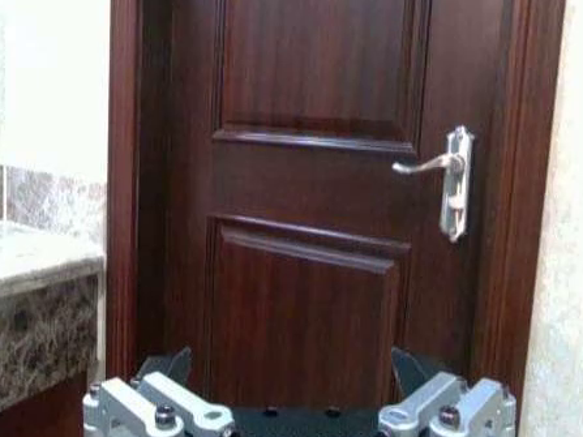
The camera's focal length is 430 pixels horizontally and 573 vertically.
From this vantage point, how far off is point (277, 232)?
Roughly 90.2 centimetres.

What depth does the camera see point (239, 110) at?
Depth: 91.9 centimetres.

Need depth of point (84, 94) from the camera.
Maybe 97.4 centimetres.

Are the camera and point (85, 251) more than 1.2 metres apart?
no

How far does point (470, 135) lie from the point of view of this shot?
I'd estimate 74.0 centimetres.

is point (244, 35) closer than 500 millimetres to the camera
no

